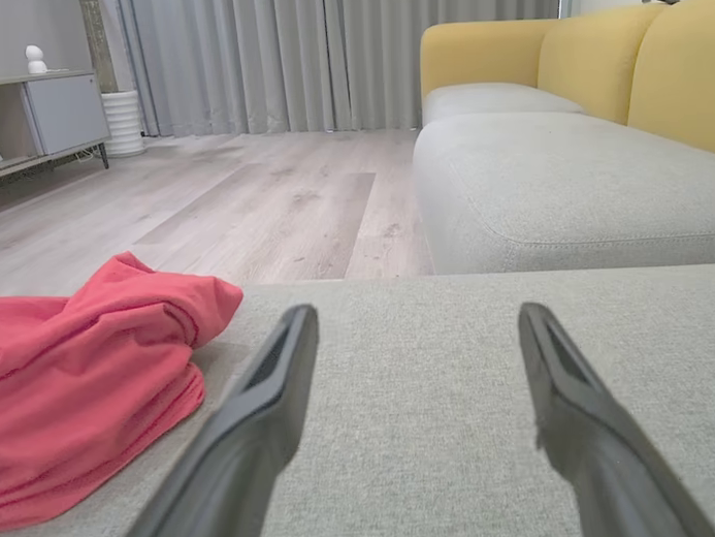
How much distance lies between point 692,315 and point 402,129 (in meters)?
3.376

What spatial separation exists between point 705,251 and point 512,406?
1.637 feet

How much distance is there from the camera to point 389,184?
2219 mm

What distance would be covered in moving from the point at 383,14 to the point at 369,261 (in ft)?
8.465

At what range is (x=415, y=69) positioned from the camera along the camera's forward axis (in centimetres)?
350.1

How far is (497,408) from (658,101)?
55.57 inches

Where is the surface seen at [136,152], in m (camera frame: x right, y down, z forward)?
(-1.318, -0.699, 3.203)

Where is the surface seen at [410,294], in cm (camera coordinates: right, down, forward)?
(4.3, 2.1, 40.5)

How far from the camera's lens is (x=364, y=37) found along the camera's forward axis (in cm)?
346.0

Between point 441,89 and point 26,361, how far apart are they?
2.618 meters

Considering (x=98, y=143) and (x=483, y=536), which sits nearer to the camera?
(x=483, y=536)

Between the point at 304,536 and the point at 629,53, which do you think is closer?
the point at 304,536

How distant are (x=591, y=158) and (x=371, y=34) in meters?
2.963

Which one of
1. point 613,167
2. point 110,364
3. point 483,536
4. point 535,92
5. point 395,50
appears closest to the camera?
point 483,536

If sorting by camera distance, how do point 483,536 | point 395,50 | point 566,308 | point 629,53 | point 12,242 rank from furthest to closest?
point 395,50 > point 12,242 > point 629,53 > point 566,308 > point 483,536

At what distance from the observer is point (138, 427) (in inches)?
10.39

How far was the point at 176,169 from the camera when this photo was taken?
2.738 metres

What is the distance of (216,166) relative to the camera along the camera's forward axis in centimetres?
273.8

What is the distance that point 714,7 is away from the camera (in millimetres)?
1096

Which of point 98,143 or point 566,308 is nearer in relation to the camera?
point 566,308

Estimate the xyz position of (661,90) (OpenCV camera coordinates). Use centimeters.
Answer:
(83.8, -49.4, 130.7)

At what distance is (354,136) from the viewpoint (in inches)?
133.91

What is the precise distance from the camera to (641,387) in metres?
0.259
